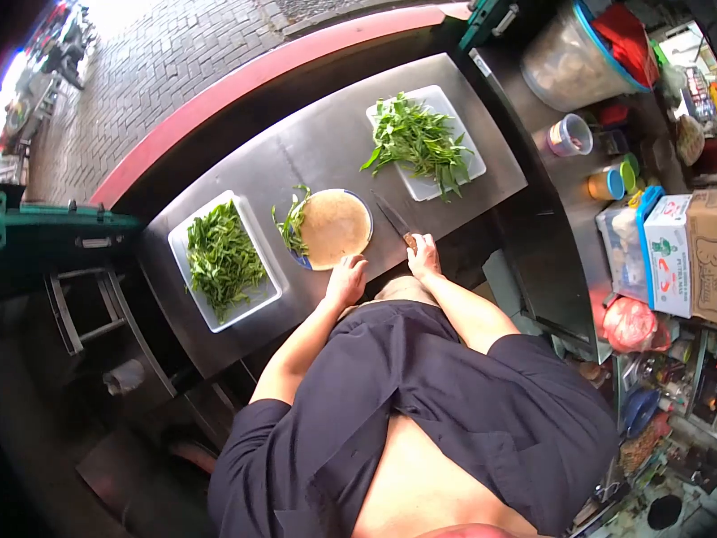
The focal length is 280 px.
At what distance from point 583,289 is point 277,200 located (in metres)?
1.250

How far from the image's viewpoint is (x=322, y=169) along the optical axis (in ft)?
2.579

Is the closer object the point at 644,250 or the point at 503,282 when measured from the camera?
the point at 644,250

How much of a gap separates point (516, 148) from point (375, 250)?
29.20 inches

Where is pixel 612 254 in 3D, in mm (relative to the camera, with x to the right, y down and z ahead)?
(1023, -60, 762)

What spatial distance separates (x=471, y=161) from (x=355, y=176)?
380mm

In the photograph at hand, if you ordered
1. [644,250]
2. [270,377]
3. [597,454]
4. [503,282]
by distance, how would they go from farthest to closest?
1. [503,282]
2. [644,250]
3. [270,377]
4. [597,454]

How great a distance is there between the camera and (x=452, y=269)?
1.729m

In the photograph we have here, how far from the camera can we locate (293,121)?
0.754 metres

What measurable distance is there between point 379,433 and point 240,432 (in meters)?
0.196

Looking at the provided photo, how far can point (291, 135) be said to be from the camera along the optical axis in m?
0.763

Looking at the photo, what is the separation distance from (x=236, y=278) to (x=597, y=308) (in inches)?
55.54

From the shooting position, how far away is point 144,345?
729 mm

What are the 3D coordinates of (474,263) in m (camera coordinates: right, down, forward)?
(0.715, -0.031, 1.608)

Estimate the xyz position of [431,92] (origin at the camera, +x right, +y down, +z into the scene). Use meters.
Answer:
(0.230, -0.592, 0.758)

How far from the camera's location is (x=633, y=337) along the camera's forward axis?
0.683 meters

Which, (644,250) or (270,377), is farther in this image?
(644,250)

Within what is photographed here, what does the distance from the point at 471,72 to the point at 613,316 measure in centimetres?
119.7

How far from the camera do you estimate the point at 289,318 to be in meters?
0.882

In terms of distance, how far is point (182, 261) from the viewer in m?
0.746

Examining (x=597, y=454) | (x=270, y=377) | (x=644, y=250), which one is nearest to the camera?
(x=597, y=454)

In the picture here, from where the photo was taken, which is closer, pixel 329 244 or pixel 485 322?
pixel 485 322

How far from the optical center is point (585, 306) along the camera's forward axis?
909mm
